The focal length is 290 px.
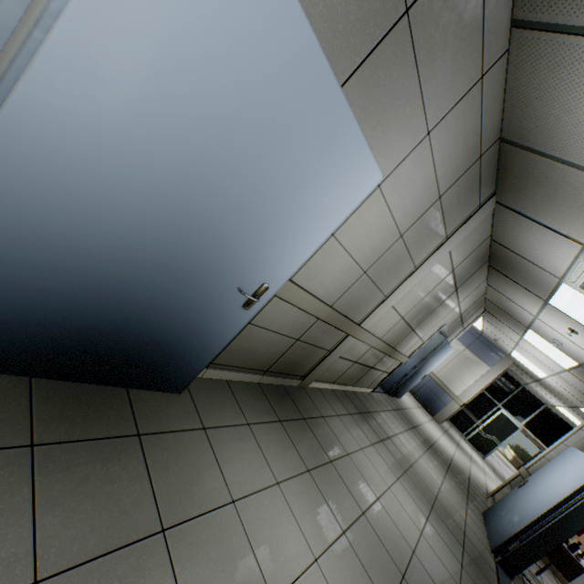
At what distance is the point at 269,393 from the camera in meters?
3.15

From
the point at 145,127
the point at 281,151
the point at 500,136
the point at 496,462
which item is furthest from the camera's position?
the point at 496,462

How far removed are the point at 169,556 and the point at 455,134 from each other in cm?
318

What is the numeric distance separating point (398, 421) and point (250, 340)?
5223mm

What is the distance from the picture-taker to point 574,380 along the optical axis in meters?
6.48

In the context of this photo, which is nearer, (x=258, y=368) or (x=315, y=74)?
(x=315, y=74)

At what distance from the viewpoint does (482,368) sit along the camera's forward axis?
1008 cm

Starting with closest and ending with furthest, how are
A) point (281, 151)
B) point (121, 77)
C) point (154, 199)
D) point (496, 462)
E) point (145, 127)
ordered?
point (121, 77)
point (145, 127)
point (154, 199)
point (281, 151)
point (496, 462)

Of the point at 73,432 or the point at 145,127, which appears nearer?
the point at 145,127

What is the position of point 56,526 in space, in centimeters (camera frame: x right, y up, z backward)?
(-91, -91, -113)

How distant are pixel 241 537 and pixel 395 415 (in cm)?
575

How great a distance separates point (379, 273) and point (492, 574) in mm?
4279

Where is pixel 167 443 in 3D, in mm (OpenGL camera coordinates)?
(-754, -919, -1767)

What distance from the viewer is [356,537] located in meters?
2.39

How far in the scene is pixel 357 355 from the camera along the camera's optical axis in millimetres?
4453

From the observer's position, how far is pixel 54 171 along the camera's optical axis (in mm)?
1013

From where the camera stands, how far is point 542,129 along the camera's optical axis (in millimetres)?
2234

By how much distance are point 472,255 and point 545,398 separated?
10.3 metres

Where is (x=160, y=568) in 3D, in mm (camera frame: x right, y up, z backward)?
(-573, -1204, -1270)

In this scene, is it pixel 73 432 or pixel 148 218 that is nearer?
pixel 148 218

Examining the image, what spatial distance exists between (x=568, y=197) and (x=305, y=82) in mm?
2724

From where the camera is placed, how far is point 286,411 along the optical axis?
10.2 ft

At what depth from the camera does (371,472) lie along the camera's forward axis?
3.51 meters
